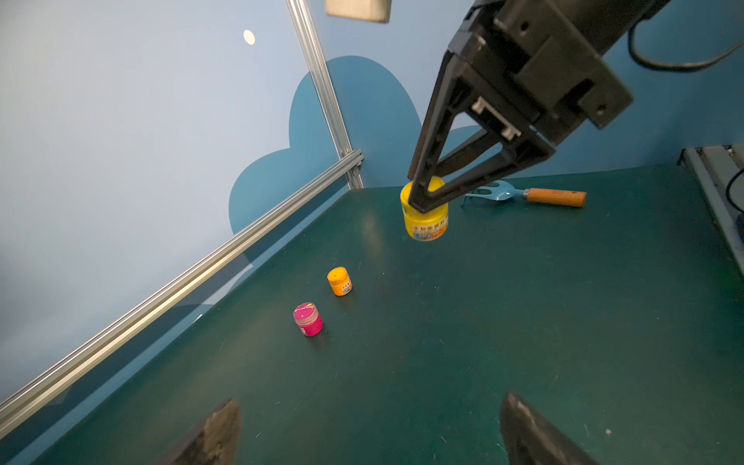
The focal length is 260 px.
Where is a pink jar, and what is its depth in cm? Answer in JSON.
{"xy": [308, 320], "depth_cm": 35.3}
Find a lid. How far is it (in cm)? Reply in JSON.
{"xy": [337, 275], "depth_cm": 40.8}
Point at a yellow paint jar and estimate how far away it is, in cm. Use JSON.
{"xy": [424, 225], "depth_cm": 19.1}
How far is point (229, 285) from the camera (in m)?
0.552
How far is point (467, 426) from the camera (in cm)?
23.2
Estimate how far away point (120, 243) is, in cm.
42.7
